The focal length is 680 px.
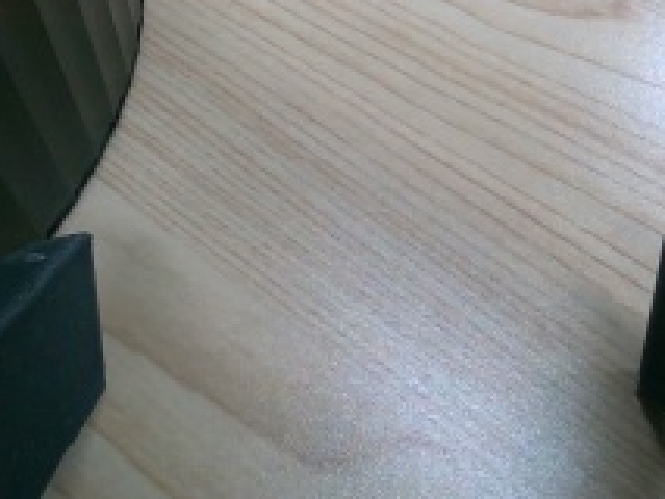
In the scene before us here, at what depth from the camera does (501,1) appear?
137 millimetres

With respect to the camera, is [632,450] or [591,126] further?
[591,126]

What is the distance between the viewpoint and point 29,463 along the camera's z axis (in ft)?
0.229

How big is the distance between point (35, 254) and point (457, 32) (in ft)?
0.301

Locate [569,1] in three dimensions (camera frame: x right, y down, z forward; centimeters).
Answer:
(4.8, -5.1, 13.7)

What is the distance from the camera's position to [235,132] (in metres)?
0.122

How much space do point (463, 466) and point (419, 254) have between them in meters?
0.033

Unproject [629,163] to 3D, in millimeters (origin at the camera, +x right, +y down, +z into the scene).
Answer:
(52, -15, 120)

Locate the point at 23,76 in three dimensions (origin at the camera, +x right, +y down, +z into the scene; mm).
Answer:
(-42, -24, 90)

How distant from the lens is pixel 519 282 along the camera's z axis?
109 mm

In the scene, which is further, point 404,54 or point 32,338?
point 404,54

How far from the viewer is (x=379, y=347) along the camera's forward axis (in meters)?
0.104

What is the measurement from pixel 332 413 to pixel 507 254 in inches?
1.52

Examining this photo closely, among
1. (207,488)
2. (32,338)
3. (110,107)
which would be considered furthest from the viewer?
(110,107)

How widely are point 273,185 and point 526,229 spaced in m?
0.043

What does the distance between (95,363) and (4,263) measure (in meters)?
0.021

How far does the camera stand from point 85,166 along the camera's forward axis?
11.5cm

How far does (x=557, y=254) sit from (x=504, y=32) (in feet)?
0.161

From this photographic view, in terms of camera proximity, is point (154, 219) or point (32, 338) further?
point (154, 219)

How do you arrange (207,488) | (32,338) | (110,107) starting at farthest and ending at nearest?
(110,107) → (207,488) → (32,338)

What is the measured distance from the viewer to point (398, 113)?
0.124m

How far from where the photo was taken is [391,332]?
10.5cm

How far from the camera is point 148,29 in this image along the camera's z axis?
0.133 metres
